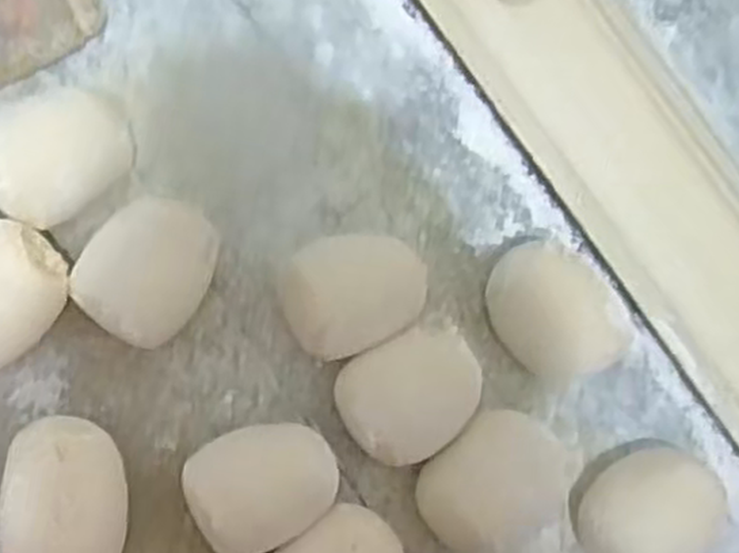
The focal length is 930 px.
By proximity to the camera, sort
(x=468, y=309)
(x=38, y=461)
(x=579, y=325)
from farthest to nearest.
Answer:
(x=468, y=309)
(x=579, y=325)
(x=38, y=461)

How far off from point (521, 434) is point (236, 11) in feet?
0.76

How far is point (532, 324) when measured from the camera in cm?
40.4

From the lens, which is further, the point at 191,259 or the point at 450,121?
the point at 450,121

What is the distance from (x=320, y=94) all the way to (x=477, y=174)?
0.273 ft

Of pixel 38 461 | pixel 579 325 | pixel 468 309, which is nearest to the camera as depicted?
pixel 38 461

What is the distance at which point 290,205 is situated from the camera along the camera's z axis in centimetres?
42.6

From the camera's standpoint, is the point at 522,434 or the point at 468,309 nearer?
the point at 522,434

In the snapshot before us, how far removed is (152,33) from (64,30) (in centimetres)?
4.1

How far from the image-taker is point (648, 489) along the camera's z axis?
404mm

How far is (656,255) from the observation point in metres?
0.46

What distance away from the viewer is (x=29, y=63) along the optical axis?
40.4 cm

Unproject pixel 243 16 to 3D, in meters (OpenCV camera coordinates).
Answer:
(-0.059, -0.120, 0.437)

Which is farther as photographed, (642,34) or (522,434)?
(642,34)

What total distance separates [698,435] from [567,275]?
0.11m

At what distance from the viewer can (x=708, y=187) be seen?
0.46 metres

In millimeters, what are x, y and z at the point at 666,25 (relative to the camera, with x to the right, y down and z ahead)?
(147, -125, 478)

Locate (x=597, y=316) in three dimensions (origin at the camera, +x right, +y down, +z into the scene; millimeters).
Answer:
(96, 17, 398)

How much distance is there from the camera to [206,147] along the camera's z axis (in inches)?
16.70

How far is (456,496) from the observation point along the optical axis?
394mm

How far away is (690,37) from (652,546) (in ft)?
0.83

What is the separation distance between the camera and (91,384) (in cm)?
39.7

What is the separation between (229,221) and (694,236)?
0.22m
